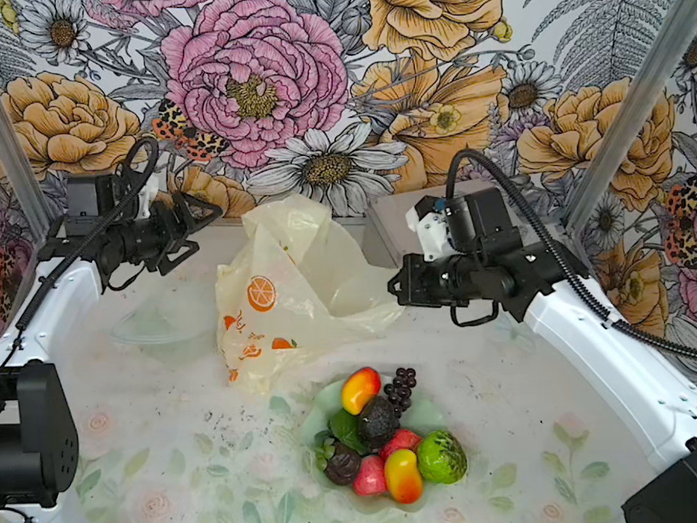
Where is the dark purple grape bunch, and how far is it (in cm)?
(398, 391), 90.5 cm
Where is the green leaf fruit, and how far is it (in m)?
(345, 426), 0.864 m
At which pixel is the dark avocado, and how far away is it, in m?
(380, 418), 0.830 m
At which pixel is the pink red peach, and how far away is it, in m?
(370, 480), 0.814 m
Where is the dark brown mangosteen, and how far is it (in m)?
(343, 467), 0.808 m
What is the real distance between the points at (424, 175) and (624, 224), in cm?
40.7
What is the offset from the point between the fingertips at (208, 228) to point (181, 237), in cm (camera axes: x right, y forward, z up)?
-2.4, -9.6, -2.0
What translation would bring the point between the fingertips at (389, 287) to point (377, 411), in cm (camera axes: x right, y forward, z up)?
-1.4, 1.7, -18.7
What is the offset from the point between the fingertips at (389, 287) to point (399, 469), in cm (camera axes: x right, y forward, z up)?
0.9, -3.0, -25.8
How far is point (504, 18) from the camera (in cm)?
94.6
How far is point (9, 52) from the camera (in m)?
0.981
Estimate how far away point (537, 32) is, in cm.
96.8
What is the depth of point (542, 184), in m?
1.227
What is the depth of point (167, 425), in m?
0.937
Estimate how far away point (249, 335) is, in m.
0.892
